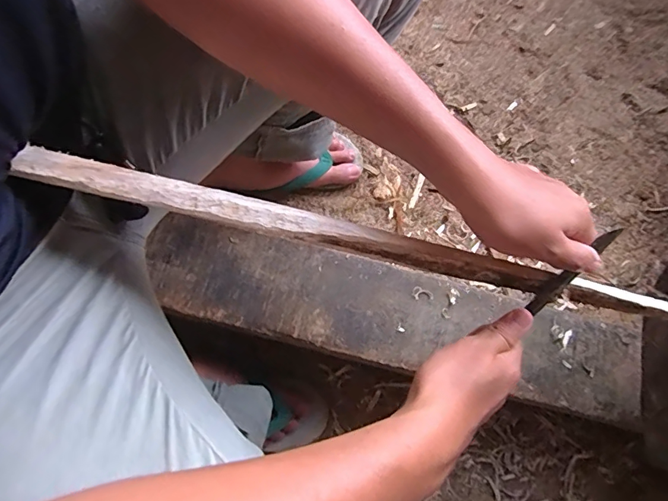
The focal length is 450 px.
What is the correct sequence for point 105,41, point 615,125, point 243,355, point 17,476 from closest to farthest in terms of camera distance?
point 17,476
point 105,41
point 243,355
point 615,125

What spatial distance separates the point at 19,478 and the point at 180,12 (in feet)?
0.924

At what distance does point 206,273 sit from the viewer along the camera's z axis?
0.525 m

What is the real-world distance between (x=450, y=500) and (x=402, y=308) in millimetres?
288

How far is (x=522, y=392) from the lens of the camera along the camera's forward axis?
20.69 inches

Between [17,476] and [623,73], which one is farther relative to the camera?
[623,73]

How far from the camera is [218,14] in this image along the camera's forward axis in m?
0.255

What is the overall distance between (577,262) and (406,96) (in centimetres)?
16.6

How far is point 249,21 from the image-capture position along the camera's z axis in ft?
0.835

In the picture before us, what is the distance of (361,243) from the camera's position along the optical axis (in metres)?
0.324

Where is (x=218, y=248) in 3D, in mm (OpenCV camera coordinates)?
(-136, -3, 536)

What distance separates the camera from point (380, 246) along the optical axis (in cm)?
32.5

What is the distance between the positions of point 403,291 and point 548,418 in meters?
0.277

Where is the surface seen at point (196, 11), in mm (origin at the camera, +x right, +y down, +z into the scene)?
(-79, -138, 257)

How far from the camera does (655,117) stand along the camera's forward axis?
706mm

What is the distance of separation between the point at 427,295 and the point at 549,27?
0.565 m

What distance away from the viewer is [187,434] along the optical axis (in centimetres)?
30.3

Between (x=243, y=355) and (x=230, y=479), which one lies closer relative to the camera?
(x=230, y=479)

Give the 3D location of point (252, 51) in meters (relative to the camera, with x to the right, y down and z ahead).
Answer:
(-0.049, -0.120, 0.267)

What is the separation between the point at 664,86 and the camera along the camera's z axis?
72.3cm

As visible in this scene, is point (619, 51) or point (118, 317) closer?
point (118, 317)

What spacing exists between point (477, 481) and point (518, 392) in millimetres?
168

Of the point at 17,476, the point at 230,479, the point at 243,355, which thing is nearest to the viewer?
the point at 230,479
